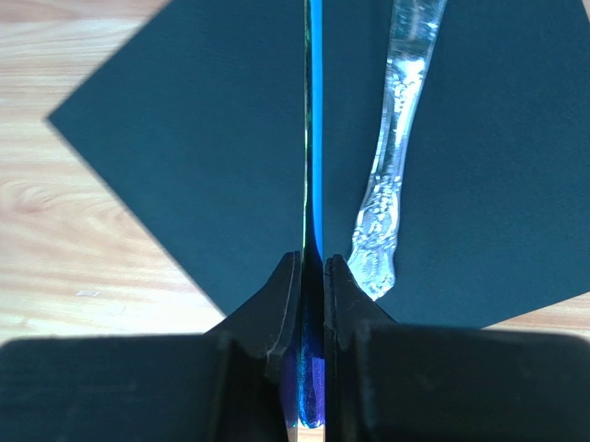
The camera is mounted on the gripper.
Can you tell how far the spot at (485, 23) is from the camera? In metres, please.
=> 0.134 metres.
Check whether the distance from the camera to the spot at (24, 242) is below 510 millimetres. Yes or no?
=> Yes.
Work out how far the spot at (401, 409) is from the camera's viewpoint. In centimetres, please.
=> 3.0 centimetres.
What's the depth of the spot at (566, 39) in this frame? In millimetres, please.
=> 132 millimetres.
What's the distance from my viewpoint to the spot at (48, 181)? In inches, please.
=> 7.8 inches.
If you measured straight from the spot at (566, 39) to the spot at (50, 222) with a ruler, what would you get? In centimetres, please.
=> 24.3 centimetres.
